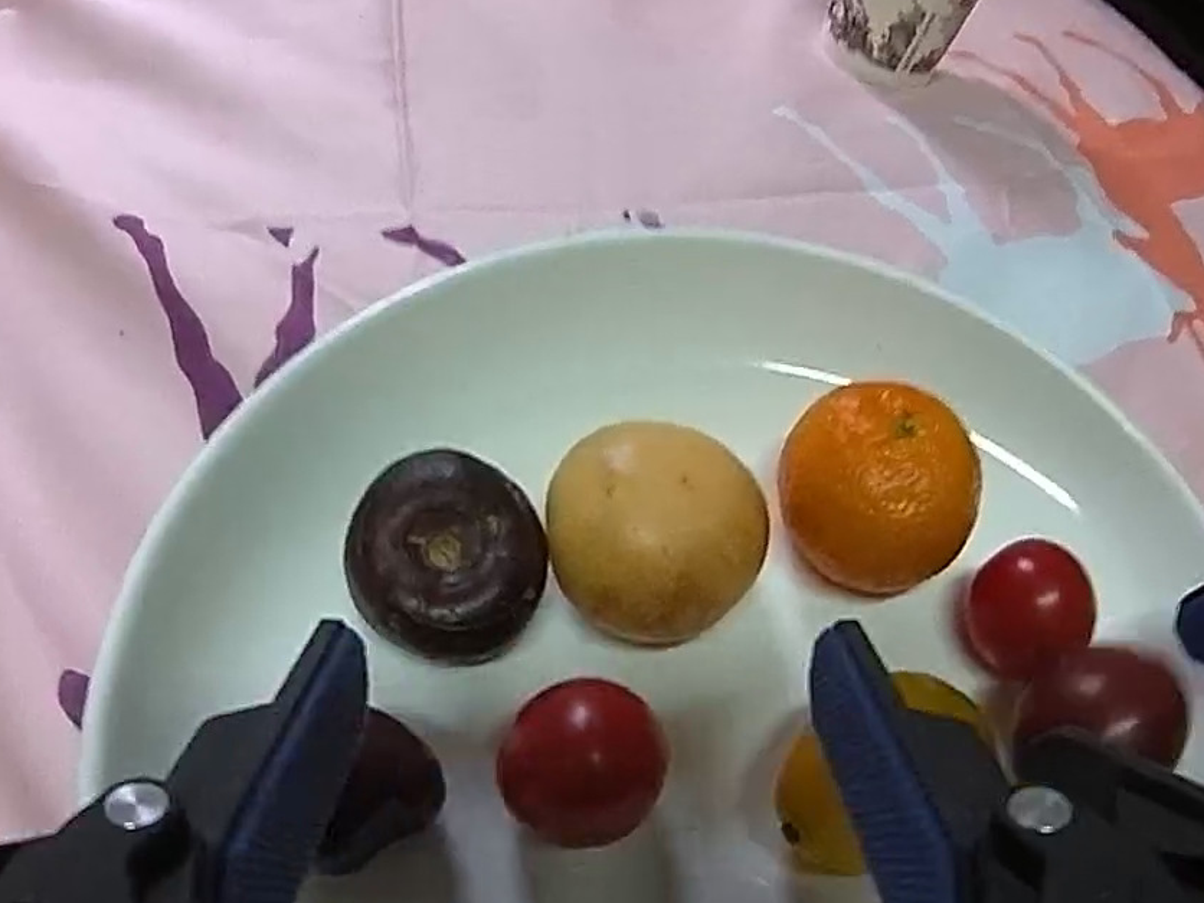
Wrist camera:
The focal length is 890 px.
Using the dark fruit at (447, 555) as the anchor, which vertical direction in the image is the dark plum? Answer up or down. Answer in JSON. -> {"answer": "down"}
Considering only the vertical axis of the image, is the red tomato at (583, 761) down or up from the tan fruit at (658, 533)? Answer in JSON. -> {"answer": "down"}
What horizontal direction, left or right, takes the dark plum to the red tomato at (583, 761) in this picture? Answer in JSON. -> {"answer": "right"}
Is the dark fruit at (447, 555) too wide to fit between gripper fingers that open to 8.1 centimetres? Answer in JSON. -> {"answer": false}
